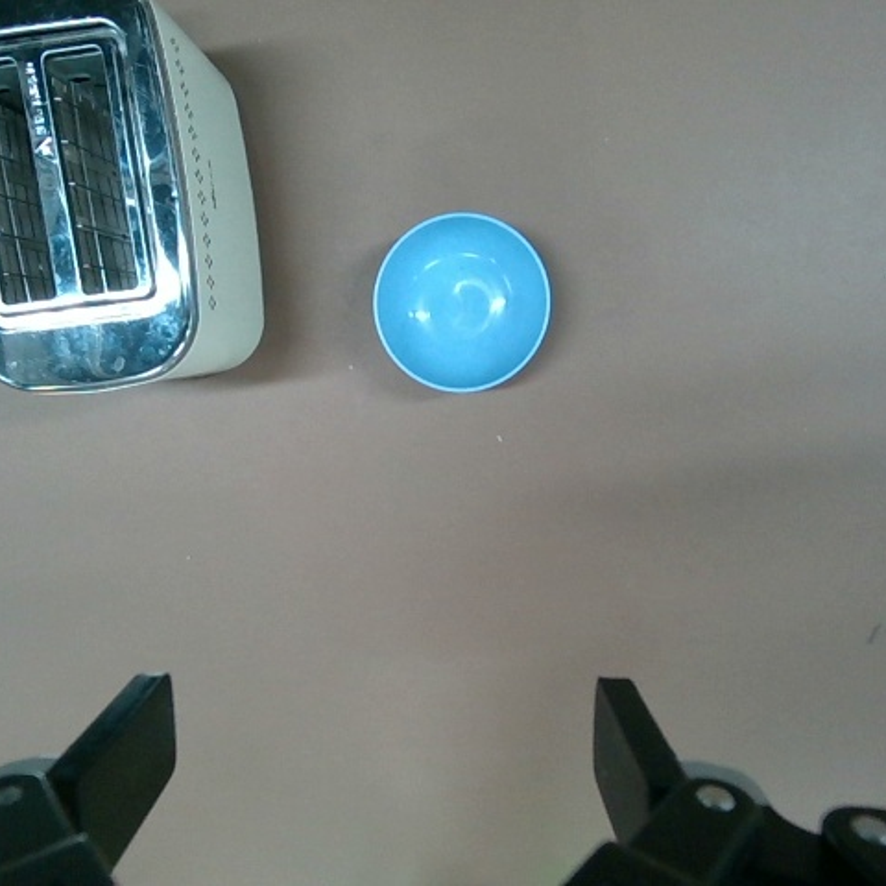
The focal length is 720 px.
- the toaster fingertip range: 419 mm
